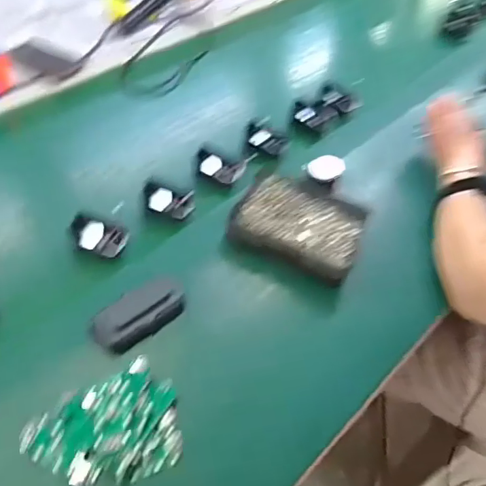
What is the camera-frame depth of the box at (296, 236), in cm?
62.6
